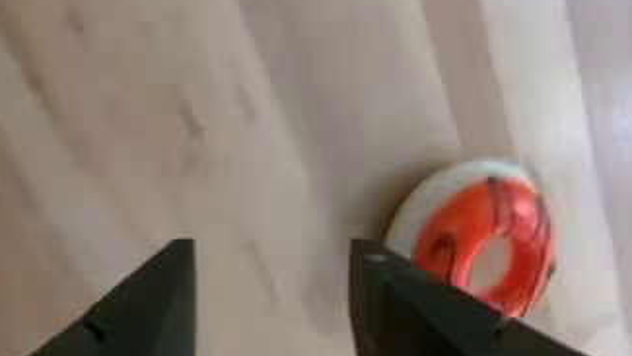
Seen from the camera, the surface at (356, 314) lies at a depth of 100 millimetres.
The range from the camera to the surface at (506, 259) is 182 millimetres.
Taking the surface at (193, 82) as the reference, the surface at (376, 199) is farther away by 37 millimetres.
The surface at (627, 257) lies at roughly 245 millimetres from the camera.
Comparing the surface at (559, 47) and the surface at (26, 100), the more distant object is the surface at (559, 47).
